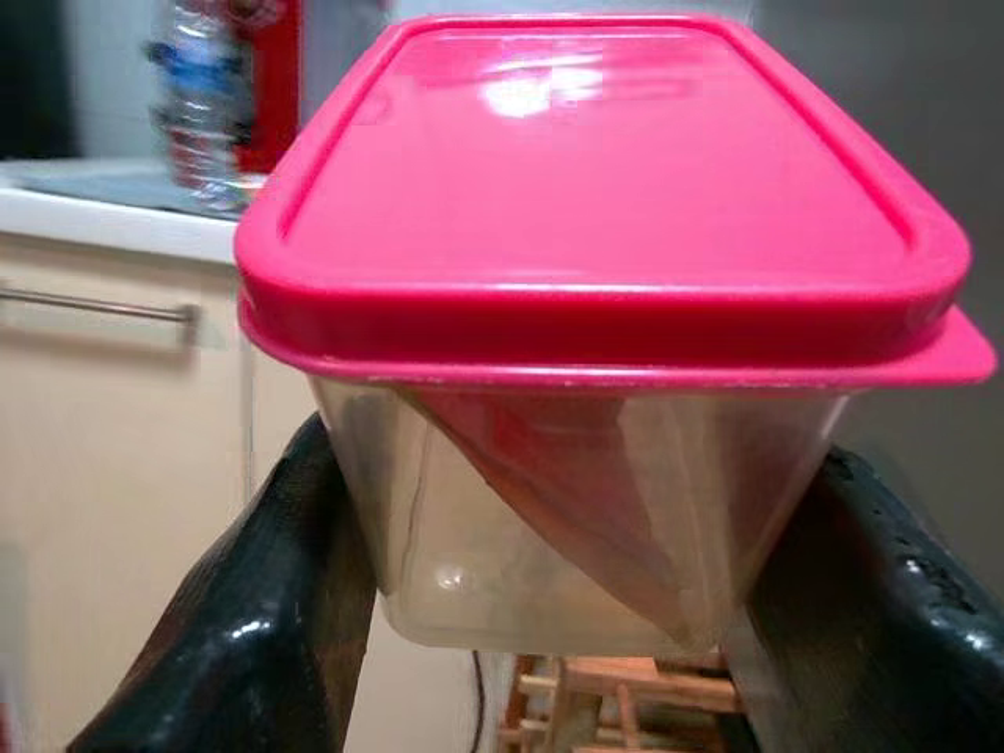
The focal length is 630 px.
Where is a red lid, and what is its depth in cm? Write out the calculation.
Pixel: (570, 200)
Opposite edges: (258, 201), (934, 201)
Size in the image = 934 - 258 = 676 px
True size ≈ 6.4 cm
Depth = focal length * true size / size in the image = 630 * 6.4 / 676 = 6.0 cm
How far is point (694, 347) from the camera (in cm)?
5.4
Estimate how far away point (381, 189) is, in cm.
6.3
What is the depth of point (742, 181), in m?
0.06
